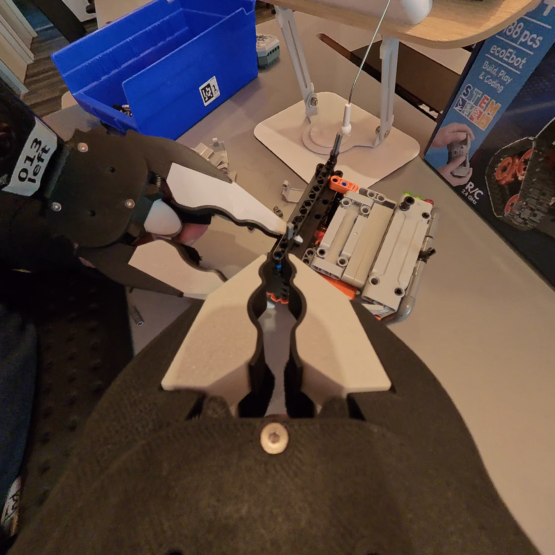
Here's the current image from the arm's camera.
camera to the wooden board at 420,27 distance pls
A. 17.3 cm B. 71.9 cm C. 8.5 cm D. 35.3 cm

A. 17.3 cm

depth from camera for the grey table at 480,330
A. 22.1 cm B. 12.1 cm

A. 22.1 cm

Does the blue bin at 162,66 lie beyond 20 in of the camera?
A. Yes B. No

B. No

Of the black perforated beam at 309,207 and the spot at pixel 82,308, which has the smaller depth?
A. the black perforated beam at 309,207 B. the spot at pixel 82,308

A. the black perforated beam at 309,207

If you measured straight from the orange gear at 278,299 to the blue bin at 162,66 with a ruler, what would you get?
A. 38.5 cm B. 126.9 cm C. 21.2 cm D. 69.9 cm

A. 38.5 cm

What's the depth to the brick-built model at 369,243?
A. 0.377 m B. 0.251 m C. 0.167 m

C. 0.167 m

